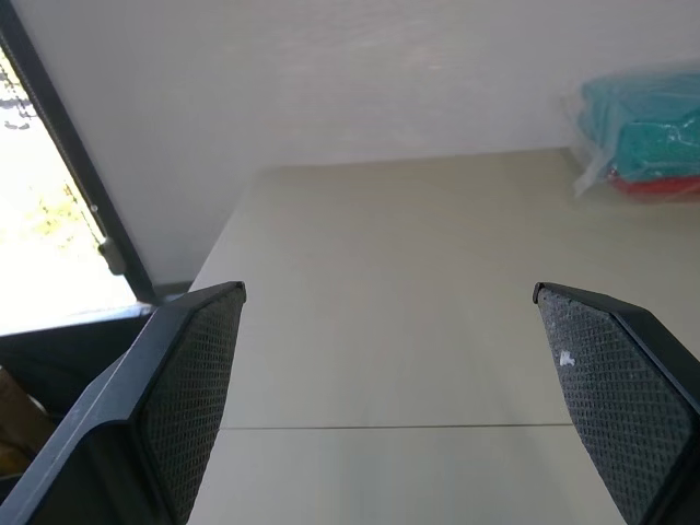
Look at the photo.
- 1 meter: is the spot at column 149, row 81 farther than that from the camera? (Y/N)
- N.
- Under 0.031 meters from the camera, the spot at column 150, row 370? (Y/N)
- N.
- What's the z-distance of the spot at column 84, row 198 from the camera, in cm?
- 87.2 centimeters.
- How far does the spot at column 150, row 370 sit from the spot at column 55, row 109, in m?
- 0.953 meters.
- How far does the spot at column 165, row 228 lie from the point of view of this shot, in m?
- 0.914 meters.
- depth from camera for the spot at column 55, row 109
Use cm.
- 79.9 centimeters.
